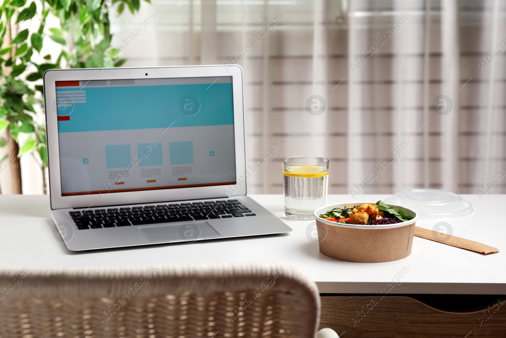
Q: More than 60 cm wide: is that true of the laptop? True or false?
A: false
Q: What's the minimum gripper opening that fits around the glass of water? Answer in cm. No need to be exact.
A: About 7 cm across.
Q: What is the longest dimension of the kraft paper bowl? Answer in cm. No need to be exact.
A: That's around 13 cm.
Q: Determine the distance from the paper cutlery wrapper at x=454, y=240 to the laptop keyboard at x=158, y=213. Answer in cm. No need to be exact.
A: Best guess: 45 cm.
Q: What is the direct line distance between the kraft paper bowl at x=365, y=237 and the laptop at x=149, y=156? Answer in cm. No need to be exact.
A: Roughly 41 cm.
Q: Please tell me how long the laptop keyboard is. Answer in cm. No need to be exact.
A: Roughly 28 cm.
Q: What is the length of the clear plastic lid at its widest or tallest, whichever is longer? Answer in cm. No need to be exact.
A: Probably 14 cm.
